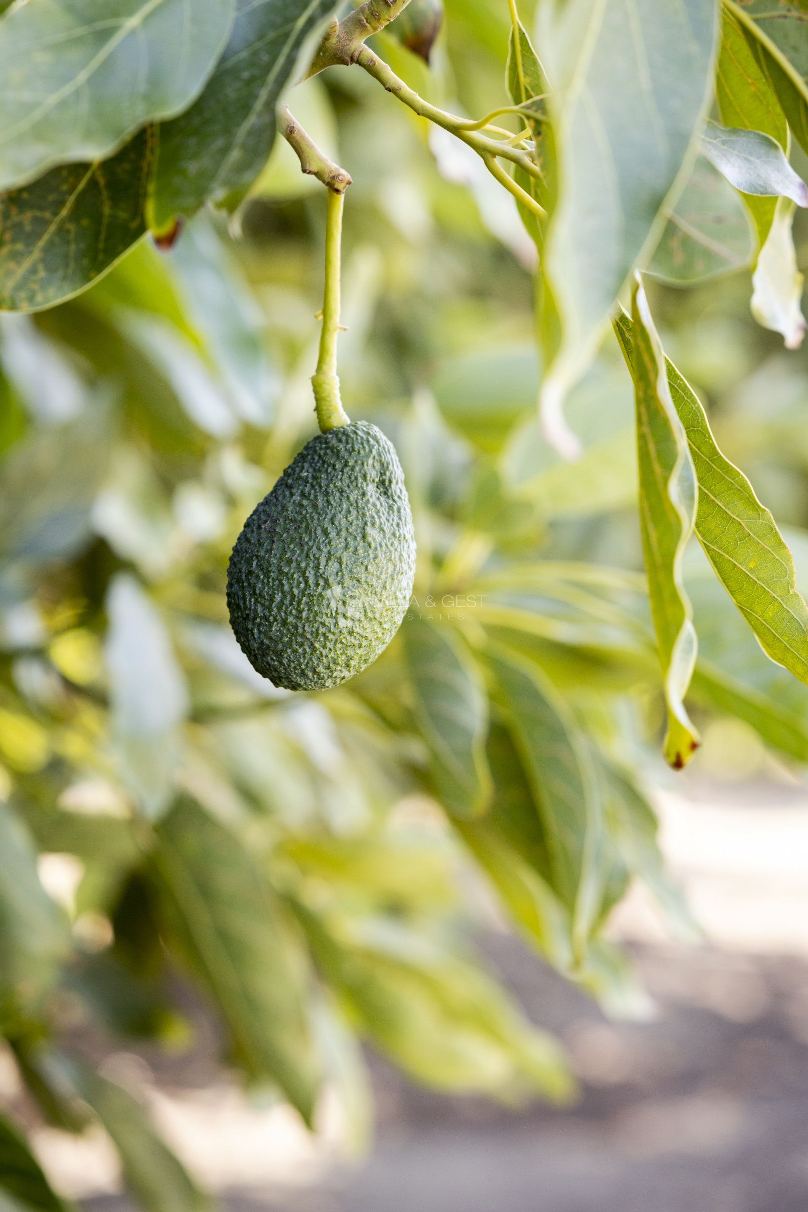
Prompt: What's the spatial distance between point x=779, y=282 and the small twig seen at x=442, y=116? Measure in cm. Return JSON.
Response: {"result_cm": 14.4}

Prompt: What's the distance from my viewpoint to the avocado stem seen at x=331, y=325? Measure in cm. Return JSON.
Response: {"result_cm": 58.5}

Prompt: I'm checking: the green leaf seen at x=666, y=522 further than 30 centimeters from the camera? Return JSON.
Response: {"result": true}

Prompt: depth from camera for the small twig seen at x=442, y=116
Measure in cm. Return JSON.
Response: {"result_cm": 54.7}

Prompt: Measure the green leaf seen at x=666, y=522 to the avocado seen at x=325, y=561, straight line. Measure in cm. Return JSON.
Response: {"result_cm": 12.9}

